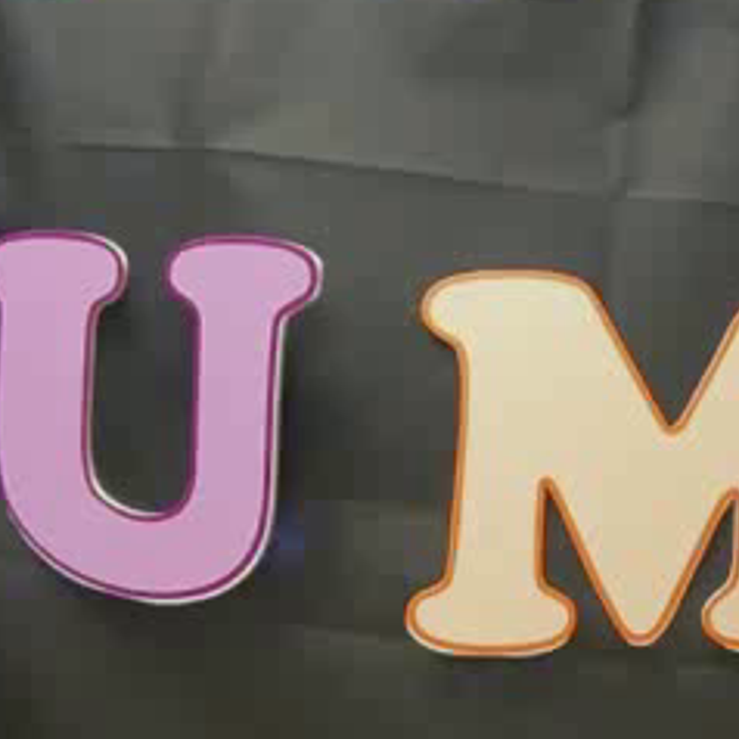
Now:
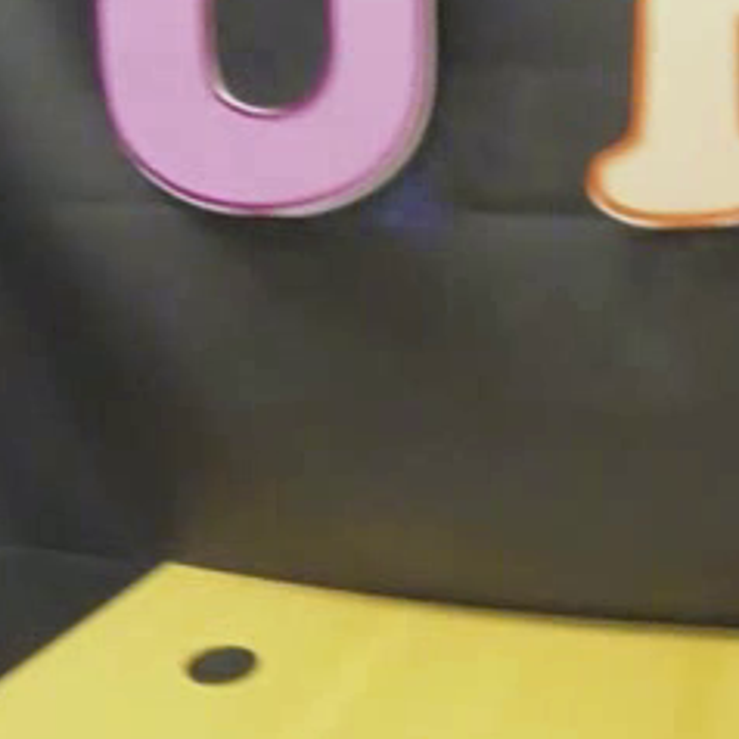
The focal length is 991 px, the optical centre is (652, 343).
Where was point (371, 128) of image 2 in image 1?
[220, 545]
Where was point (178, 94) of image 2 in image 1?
[59, 479]
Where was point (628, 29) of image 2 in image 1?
[446, 482]
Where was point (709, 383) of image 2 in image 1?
out of view
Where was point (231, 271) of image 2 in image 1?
[95, 632]
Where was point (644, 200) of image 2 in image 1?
[450, 633]
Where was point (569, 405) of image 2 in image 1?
out of view
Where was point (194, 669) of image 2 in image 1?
out of view
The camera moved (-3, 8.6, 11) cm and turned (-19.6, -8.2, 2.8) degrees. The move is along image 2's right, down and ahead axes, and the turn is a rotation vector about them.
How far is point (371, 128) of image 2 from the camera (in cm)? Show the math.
Same point in image 1: (220, 545)
Lens distortion: too large to triangulate
Estimated depth ≈ 58.9 cm
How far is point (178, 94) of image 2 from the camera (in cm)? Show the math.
Same point in image 1: (59, 479)
Lens distortion: too large to triangulate
Estimated depth ≈ 59.8 cm
